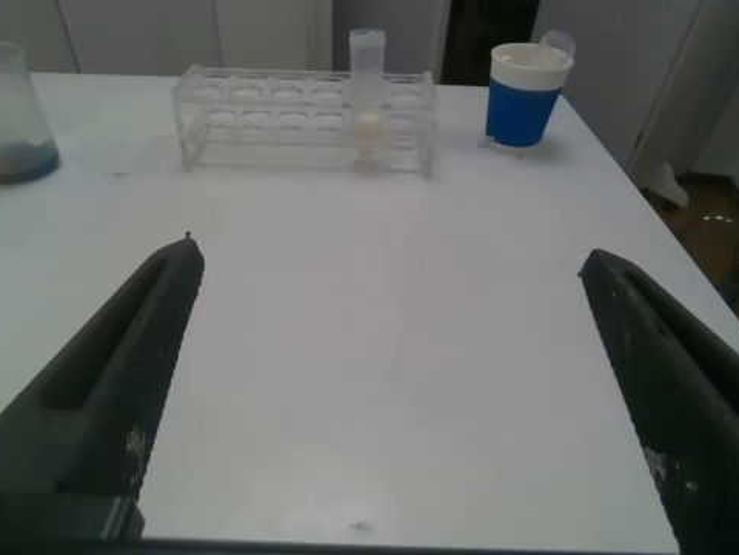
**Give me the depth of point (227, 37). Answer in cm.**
Point (227, 37) sits about 129.5cm away.

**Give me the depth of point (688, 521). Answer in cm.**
Point (688, 521) sits about 8.1cm away.

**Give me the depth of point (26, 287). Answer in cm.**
Point (26, 287) sits about 34.4cm away.

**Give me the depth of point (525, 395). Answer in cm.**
Point (525, 395) sits about 29.6cm away.

